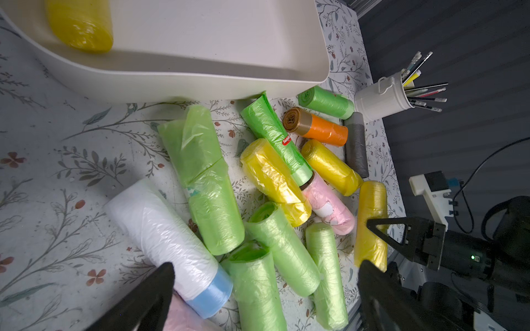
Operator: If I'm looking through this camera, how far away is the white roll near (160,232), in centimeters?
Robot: 17.0 cm from the camera.
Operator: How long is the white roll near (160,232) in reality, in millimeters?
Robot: It's about 144 mm long.
